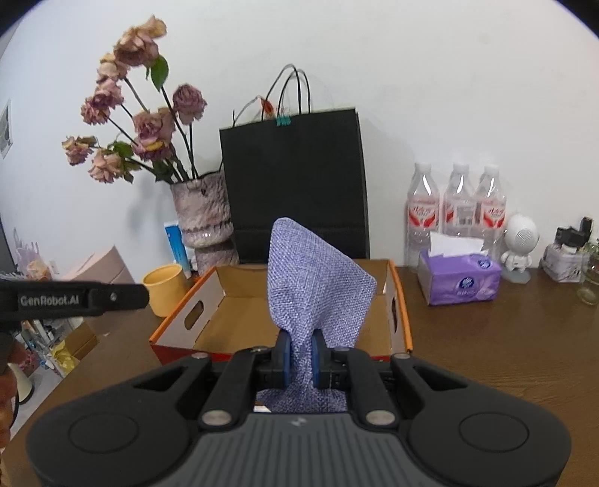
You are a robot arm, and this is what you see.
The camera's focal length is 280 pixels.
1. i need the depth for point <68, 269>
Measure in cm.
106.9 cm
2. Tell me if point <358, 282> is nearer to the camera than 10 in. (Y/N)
Y
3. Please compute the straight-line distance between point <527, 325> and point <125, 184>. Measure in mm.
1052 mm
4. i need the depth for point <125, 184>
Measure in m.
0.714 m
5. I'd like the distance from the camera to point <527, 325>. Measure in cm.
33.8 cm
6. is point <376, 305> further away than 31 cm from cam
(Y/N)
Y
